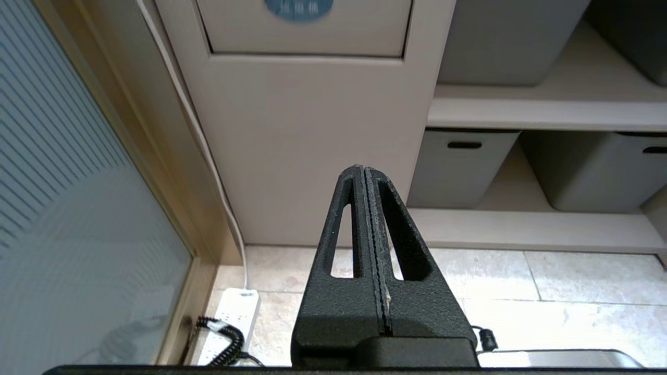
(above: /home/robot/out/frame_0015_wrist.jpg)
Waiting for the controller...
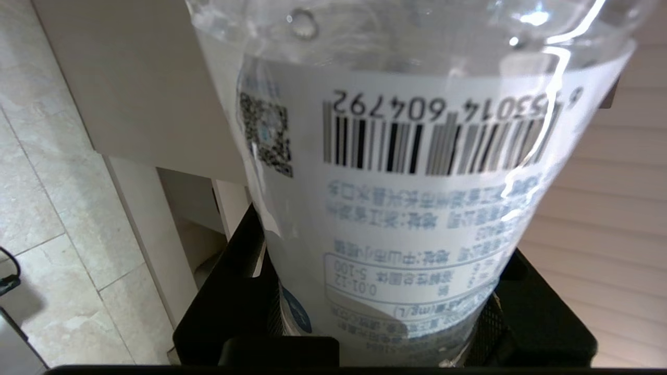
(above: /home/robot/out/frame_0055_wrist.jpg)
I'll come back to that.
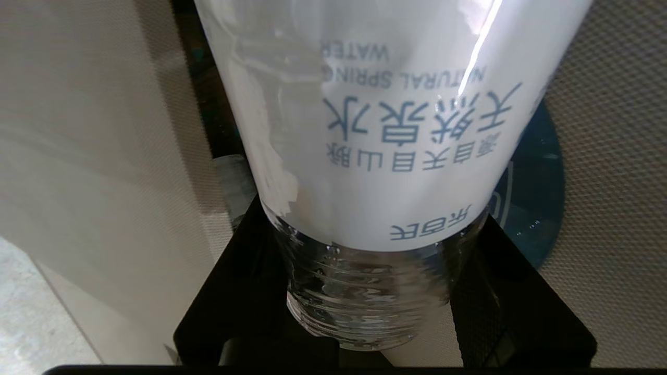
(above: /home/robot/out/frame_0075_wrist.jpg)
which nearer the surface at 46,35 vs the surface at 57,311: surface at 46,35
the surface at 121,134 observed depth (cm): 17.6
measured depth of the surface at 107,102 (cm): 16.7
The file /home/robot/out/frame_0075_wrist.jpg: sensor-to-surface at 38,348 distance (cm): 61.8
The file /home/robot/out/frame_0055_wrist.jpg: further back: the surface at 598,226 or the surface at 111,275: surface at 111,275
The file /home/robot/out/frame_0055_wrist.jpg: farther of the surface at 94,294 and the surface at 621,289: surface at 94,294
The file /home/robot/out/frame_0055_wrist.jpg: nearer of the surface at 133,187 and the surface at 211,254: surface at 133,187
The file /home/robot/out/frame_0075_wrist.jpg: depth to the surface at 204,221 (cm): 18.3
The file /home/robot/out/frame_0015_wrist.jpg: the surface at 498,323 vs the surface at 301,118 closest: surface at 301,118
